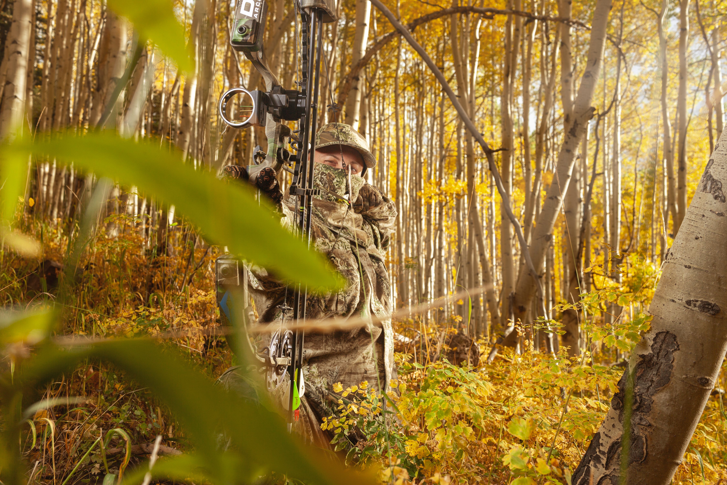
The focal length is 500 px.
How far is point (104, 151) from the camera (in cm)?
42.4
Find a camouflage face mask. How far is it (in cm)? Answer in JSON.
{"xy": [336, 182], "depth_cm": 201.4}
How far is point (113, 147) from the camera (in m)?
0.422
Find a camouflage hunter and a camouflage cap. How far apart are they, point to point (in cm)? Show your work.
Camouflage hunter: at (359, 294), depth ≈ 198.9 cm
Camouflage cap: at (346, 139), depth ≈ 211.1 cm
Offset across the image ≈ 63.9 cm
Depth offset = 211.1 - 198.9 = 12.2 cm
Straight-line distance = sqrt(offset across the image^2 + depth offset^2) = sqrt(63.9^2 + 12.2^2) = 65.1 cm
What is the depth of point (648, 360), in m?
1.136
